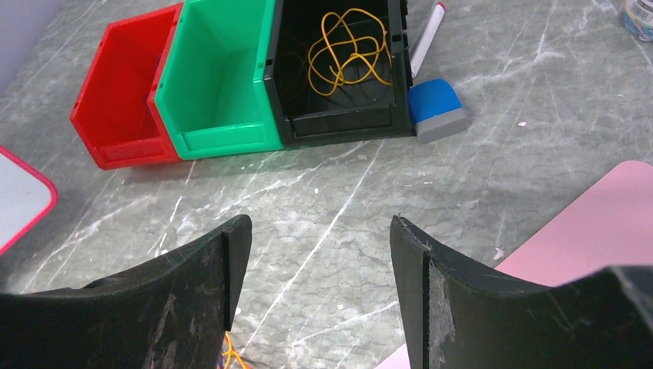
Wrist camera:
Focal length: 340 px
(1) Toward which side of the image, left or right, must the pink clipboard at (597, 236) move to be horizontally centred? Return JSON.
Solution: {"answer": "left"}
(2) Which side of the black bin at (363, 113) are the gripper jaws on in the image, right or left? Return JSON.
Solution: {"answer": "left"}
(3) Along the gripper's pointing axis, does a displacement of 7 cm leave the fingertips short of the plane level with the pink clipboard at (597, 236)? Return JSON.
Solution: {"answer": false}
